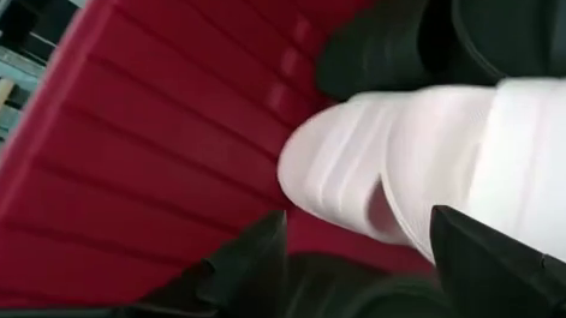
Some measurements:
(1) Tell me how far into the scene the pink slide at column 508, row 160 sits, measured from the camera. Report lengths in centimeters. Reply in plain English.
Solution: Looking through the camera, the pink slide at column 508, row 160 is about 15.7 cm away.
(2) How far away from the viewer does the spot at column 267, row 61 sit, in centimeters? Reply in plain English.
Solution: From the lens, the spot at column 267, row 61 is about 30.8 cm away.
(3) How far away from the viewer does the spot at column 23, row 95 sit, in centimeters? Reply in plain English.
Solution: The spot at column 23, row 95 sits 212.2 cm from the camera.
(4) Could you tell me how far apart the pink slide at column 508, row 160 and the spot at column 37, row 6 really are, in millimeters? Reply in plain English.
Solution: The direct distance between the pink slide at column 508, row 160 and the spot at column 37, row 6 works out to 2654 mm.
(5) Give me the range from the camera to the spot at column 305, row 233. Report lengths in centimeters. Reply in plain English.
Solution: Measured from the camera, the spot at column 305, row 233 is 30.3 cm away.
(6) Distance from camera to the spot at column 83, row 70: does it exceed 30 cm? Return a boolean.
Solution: False
